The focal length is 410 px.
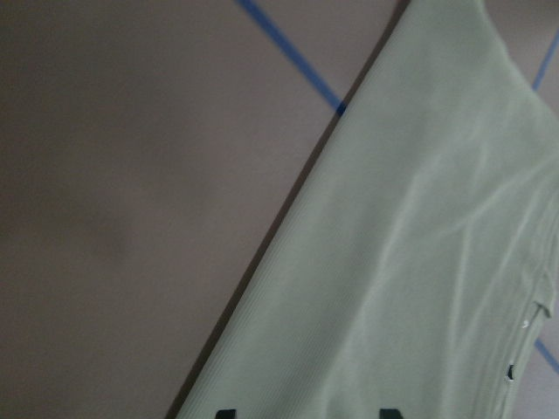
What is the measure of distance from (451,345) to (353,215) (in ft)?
0.56

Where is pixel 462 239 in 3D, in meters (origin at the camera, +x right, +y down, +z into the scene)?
(0.165, 0.025, 0.368)

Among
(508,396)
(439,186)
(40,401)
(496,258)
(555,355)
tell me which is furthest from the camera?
(555,355)

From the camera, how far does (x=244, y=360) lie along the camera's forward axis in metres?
0.25

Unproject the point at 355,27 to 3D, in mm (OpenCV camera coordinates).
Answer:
(55, -133, 293)

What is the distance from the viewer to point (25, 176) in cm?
18.7

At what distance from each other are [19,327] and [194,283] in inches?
3.38

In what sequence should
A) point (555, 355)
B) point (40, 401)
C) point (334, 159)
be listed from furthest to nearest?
point (555, 355) → point (334, 159) → point (40, 401)

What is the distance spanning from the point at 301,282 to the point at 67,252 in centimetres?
14.4

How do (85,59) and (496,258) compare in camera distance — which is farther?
(496,258)

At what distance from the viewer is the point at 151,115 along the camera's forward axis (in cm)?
21.7

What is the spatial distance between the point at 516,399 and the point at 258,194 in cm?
39.1

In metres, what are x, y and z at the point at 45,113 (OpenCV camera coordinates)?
(-0.110, -0.047, 0.191)

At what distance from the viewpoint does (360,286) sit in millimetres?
304

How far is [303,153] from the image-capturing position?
0.27 m

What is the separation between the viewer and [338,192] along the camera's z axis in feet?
0.94

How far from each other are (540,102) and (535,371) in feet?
0.99

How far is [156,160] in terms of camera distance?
0.22m

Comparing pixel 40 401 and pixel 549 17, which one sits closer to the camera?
pixel 40 401

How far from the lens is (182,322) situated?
230 millimetres

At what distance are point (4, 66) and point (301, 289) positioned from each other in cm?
20.4

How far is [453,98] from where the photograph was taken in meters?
0.35
